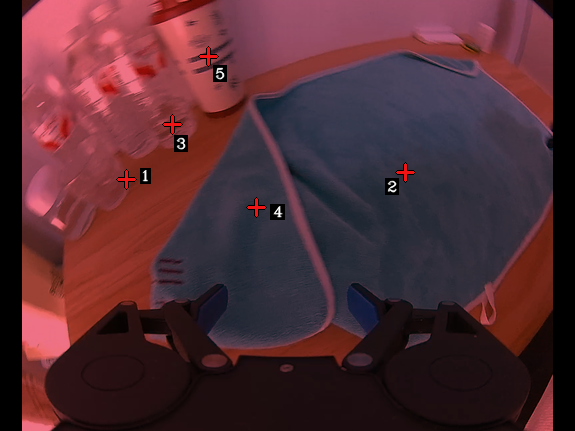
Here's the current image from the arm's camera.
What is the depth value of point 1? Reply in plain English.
Somewhere near 0.287 meters.
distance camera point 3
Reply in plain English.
0.286 meters from the camera.
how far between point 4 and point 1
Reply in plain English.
My estimate is 0.203 meters.
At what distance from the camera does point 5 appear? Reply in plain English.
I'd say 0.236 meters.
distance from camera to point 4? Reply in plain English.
It's roughly 0.231 meters from the lens.
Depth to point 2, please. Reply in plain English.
It's about 0.221 meters away.
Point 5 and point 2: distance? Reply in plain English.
The distance is about 0.250 meters.
